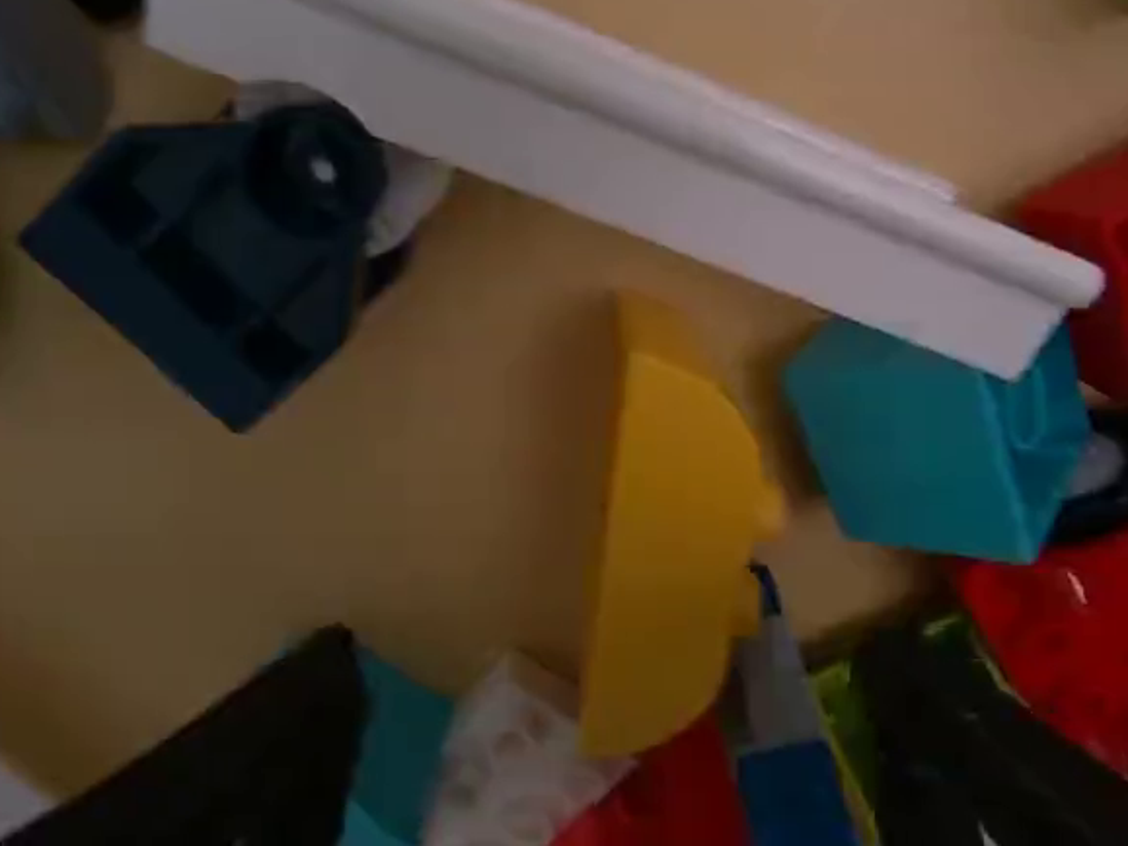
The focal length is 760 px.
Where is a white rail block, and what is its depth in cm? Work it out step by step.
Position in the image: (595, 129)
Opposite edges: (579, 213), (641, 53)
Apparent size = sqrt((641 - 579)**2 + (213 - 53)**2) = 172 px
Actual size ~ 1.6 cm
Depth = focal length * actual size / apparent size = 760 * 1.6 / 172 = 7.1 cm
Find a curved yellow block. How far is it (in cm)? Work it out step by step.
Position in the image: (671, 542)
Opposite edges: (605, 526), (764, 541)
Apparent size = sqrt((764 - 605)**2 + (541 - 526)**2) = 160 px
Actual size ~ 2.2 cm
Depth = focal length * actual size / apparent size = 760 * 2.2 / 160 = 10.5 cm
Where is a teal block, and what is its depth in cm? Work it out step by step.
Position in the image: (916, 433)
Opposite edges: (803, 440), (1085, 442)
Apparent size = sqrt((1085 - 803)**2 + (442 - 440)**2) = 282 px
Actual size ~ 4.0 cm
Depth = focal length * actual size / apparent size = 760 * 4.0 / 282 = 10.8 cm
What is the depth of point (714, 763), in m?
0.133
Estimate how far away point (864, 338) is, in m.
0.109
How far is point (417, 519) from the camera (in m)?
0.136
